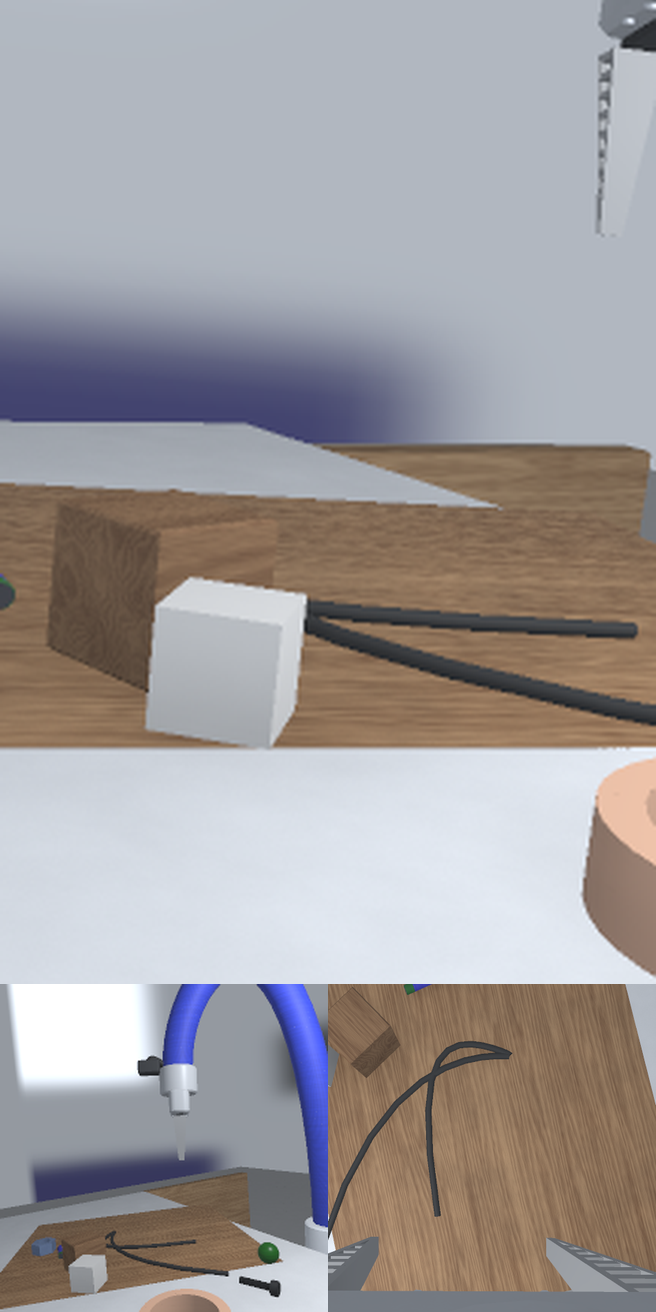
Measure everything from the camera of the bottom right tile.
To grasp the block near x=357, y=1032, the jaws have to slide left.
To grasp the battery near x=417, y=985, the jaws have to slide left.
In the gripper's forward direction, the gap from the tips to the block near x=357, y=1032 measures 4.6 inches.
